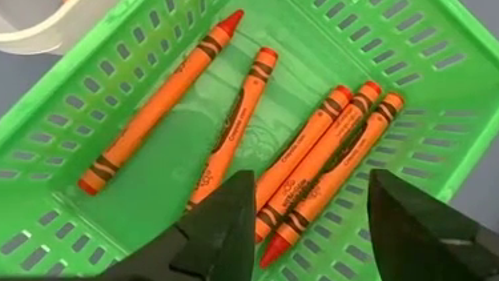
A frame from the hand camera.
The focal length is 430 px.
What depth would a depth sensor at the camera report for the green bin at (248, 80) in centimeters? Answer: Approx. 17.6 cm.
Check whether the end effector's approach axis comes within 5 cm of the green bin at (248, 80). Return a boolean. Answer: True
